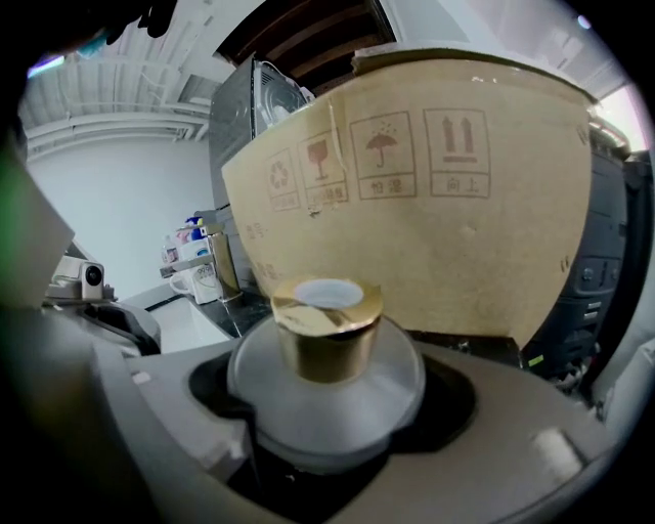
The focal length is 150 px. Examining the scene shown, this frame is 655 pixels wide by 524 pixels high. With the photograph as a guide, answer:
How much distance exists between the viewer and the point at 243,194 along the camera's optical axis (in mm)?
226

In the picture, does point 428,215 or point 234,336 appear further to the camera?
point 234,336

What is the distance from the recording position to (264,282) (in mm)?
306

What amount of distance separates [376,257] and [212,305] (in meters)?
0.364

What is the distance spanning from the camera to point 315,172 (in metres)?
0.146

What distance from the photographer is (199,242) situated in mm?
286

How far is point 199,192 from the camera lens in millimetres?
1694

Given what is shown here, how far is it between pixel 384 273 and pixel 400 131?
0.132 meters

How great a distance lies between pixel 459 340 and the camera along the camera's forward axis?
0.446 feet

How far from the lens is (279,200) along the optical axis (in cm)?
18.6

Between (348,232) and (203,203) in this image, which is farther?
(203,203)

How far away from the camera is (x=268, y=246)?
0.241 meters

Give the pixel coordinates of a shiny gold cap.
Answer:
(325, 320)

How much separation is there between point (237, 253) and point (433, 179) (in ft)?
3.016

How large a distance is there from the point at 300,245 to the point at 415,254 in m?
0.137

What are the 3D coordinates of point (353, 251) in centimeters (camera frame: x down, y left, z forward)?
(-0.9, -2.6, 16.5)

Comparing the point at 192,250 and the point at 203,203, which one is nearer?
the point at 192,250

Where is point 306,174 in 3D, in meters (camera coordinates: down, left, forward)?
(-0.091, 0.025, 0.152)
